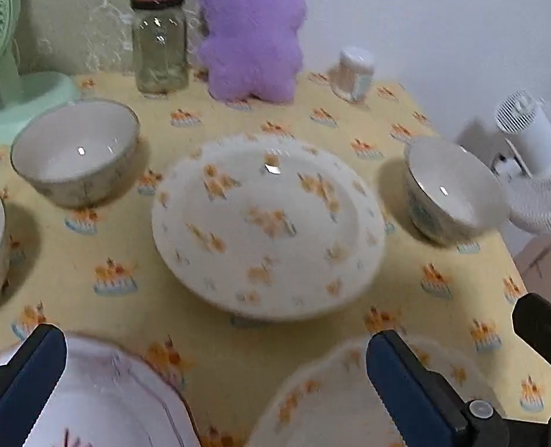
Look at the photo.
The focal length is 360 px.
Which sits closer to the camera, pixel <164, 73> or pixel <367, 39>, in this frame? pixel <164, 73>
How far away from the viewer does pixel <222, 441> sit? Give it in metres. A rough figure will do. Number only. 0.22
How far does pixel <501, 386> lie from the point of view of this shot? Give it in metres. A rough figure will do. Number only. 0.27
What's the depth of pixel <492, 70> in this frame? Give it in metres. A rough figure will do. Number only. 0.61
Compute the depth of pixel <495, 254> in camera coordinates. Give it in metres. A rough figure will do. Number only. 0.37
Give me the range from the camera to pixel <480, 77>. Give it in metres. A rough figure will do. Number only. 0.62
